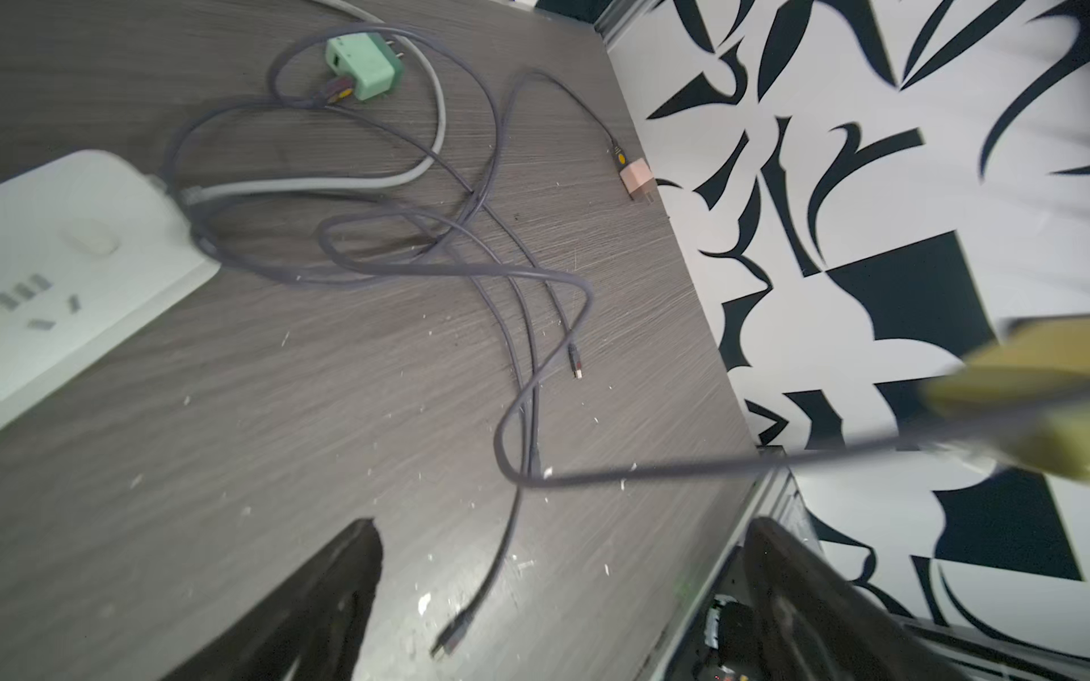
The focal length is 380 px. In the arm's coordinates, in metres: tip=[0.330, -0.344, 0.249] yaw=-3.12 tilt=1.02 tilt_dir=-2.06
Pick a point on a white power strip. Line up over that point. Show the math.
White power strip: pixel (134, 249)
Where the gripper would land: (350, 507)
Error right in the picture ≈ -0.133 m
Error up in the picture ≈ 0.123 m
Picture right, in the arm's axes = (cos(yaw), sin(yaw)) = (cos(-3.12), sin(-3.12)) = (-1.000, -0.022)
Picture up, in the arm's axes = (-sin(yaw), cos(yaw)) = (0.022, -1.000)
Move = error right × picture right + error up × picture up = -0.133 × (-1.000, -0.022) + 0.123 × (0.022, -1.000) = (0.136, -0.120) m
New position = tip + move = (0.330, -0.344) + (0.136, -0.120) = (0.466, -0.464) m
Length of the move = √(0.136² + (-0.120)²) = 0.181 m
Lined up already (within 0.02 m)? 0.181 ≥ 0.02, so no
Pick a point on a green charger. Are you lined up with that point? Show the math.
Green charger: pixel (361, 58)
Where the gripper would land: (350, 507)
Error right in the picture ≈ -0.057 m, ignoring height (the point only appears right of the landing spot because of the viewpoint)
Error up in the picture ≈ 0.325 m
Picture right, in the arm's axes = (cos(yaw), sin(yaw)) = (cos(-3.12), sin(-3.12)) = (-1.000, -0.022)
Picture up, in the arm's axes = (-sin(yaw), cos(yaw)) = (0.022, -1.000)
Move = error right × picture right + error up × picture up = -0.057 × (-1.000, -0.022) + 0.325 × (0.022, -1.000) = (0.064, -0.324) m
New position = tip + move = (0.330, -0.344) + (0.064, -0.324) = (0.394, -0.668) m
Length of the move = √(0.064² + (-0.324)²) = 0.330 m
Lined up (within 0.02 m)? 0.330 ≥ 0.02, so no
